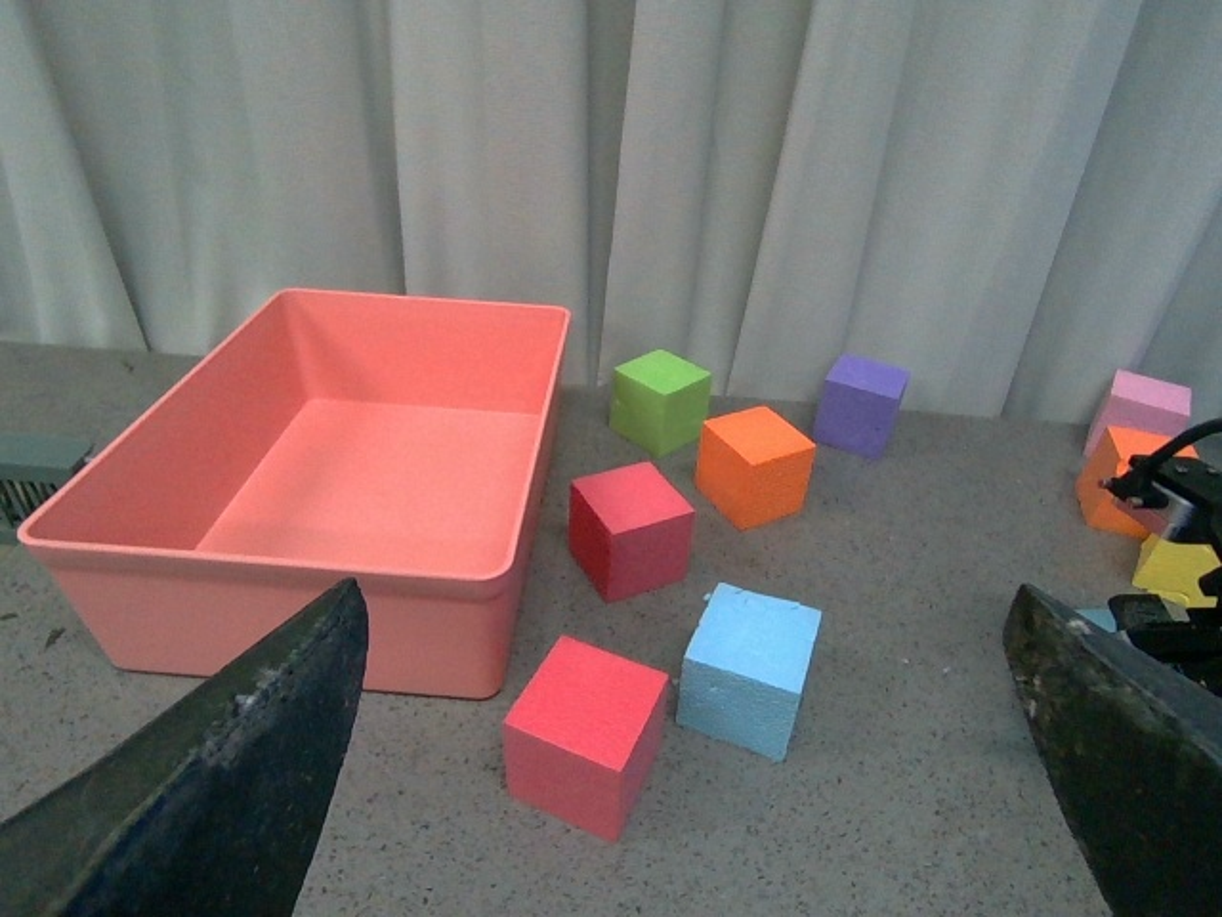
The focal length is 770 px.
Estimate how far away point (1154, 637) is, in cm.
34.4
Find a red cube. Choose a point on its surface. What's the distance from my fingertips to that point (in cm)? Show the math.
Where the fingertips would meet: pixel (686, 608), depth: about 10.2 cm
Red cube: pixel (583, 726), depth: about 34.3 cm
Ahead = object depth - fingertip depth = 34.3 - 10.2 = 24.1 cm
Right of the fingertips: about -2.2 cm
Down from the fingertips: about 9.7 cm
Total distance = sqrt(ahead^2 + right^2 + down^2) = sqrt(24.1^2 + (-2.2)^2 + 9.7^2) = 26.1 cm
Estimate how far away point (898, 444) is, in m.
0.675
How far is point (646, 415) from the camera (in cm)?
62.8
